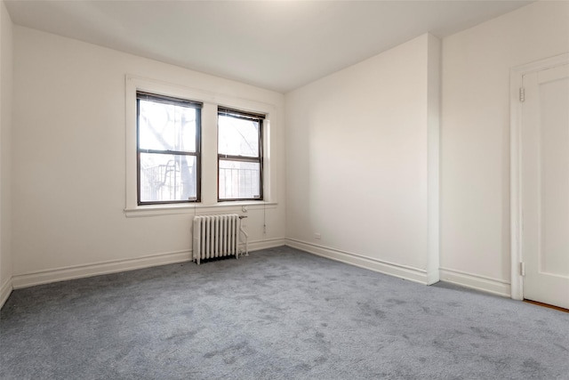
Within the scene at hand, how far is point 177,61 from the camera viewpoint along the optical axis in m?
3.78

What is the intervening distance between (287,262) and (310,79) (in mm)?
2813

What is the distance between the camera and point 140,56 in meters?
3.64

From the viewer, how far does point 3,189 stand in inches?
100

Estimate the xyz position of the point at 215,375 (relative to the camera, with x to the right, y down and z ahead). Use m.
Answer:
(-0.38, 1.03, 1.56)

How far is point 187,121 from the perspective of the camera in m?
4.14

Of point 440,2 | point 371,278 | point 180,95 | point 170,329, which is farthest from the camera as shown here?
point 180,95

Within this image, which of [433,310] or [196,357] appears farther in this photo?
[433,310]

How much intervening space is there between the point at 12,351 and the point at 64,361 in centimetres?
42

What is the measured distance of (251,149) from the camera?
4.87 m

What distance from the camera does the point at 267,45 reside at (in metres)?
3.34

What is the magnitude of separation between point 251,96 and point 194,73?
972 millimetres

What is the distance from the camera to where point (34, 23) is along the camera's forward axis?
2.89 m

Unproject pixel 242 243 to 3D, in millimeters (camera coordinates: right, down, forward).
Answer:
(-678, 857, 4512)

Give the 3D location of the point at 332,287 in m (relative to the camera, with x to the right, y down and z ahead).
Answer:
(0.50, 1.02, 2.97)

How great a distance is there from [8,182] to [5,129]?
0.52m

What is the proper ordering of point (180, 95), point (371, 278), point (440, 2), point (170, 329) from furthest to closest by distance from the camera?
point (180, 95) → point (371, 278) → point (440, 2) → point (170, 329)

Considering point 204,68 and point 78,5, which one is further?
point 204,68

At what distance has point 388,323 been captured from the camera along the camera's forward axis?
215cm

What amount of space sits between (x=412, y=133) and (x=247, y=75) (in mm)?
2513

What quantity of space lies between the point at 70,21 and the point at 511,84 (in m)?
4.41

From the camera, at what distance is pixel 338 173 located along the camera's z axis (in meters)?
4.11

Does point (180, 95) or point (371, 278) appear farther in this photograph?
point (180, 95)
